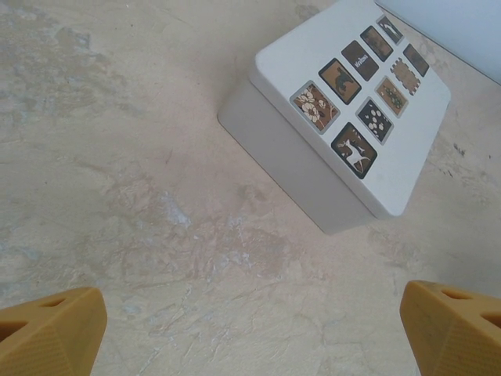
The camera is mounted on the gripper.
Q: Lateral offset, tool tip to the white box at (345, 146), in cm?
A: 7.8 right
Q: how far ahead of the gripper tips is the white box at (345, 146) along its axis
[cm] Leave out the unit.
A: 16.8
